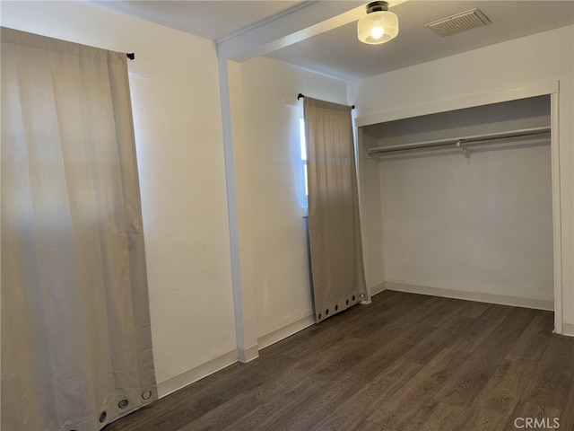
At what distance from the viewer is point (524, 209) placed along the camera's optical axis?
13.7ft

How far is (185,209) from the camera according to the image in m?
2.93

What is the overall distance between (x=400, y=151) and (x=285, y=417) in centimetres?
341

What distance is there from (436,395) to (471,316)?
1.67 meters

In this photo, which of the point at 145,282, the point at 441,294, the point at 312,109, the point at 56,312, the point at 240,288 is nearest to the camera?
the point at 56,312

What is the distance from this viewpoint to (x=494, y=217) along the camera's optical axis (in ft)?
14.3

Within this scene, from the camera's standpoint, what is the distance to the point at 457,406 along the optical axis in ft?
8.01

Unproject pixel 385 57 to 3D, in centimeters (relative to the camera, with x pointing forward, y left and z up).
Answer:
(382, -92, 148)

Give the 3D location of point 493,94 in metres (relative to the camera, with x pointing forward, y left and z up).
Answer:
(3.71, -1.88, 1.10)

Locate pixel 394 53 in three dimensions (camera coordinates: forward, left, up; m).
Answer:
(3.74, -0.98, 1.48)

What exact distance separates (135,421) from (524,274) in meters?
3.84

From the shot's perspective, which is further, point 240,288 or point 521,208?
point 521,208

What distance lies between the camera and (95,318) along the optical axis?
7.61 ft

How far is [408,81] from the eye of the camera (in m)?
4.23

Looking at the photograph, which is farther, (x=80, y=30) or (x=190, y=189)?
(x=190, y=189)

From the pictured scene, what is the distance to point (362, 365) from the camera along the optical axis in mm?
3084

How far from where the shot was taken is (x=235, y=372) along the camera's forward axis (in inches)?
121

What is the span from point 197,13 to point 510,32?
8.40ft

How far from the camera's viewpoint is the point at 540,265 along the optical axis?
412cm

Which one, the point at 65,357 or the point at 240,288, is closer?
the point at 65,357

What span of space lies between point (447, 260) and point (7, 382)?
4218 mm

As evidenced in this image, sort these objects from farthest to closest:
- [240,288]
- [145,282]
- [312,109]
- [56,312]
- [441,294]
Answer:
1. [441,294]
2. [312,109]
3. [240,288]
4. [145,282]
5. [56,312]

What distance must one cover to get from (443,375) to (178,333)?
1870mm
